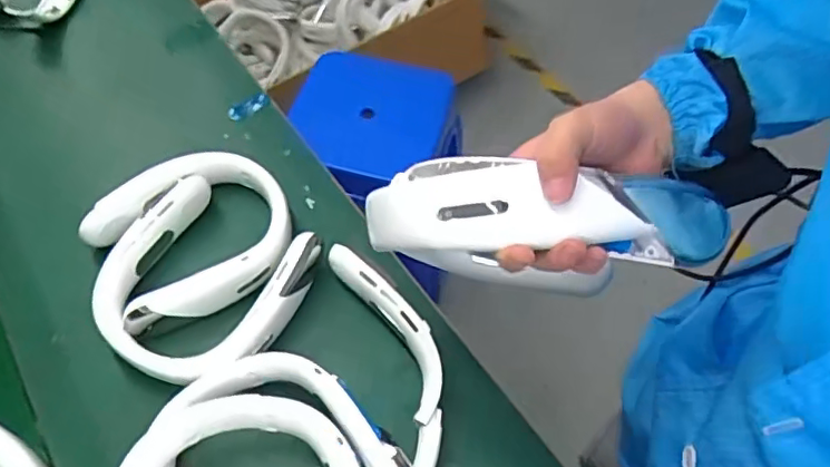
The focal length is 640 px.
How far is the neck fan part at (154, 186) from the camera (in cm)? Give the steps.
Edges: (135, 305), (289, 207)
True size ≈ 19.6 cm
Size in the image = √((289 − 135)² + (305 − 207)²) = 183 px
Distance from the camera = focal length × true size / size in the image = 640 × 19.6 / 183 = 68.5 cm
